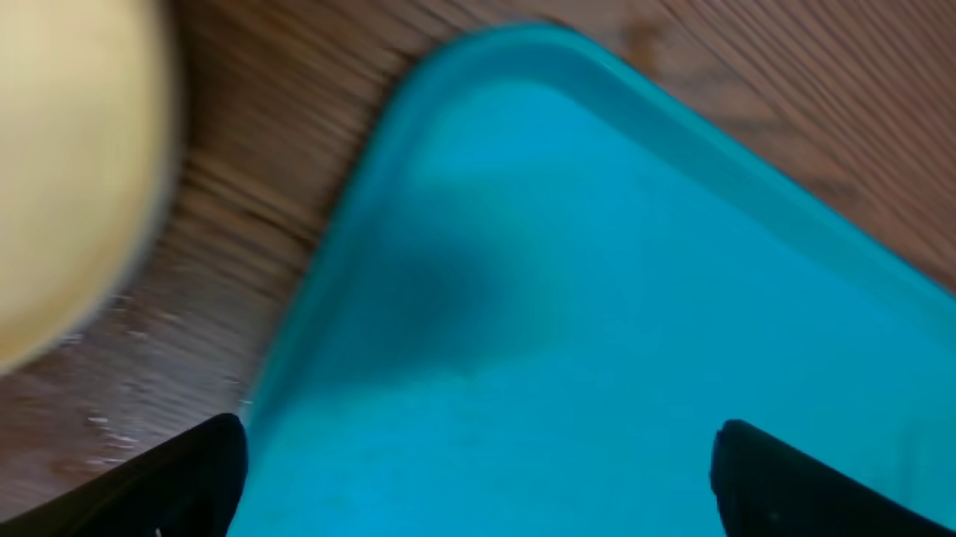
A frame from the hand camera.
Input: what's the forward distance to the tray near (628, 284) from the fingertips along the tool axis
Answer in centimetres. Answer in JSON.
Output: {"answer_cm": 10.2}
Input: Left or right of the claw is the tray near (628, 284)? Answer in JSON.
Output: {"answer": "right"}
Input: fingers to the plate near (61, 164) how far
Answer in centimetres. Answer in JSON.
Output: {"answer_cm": 14.2}
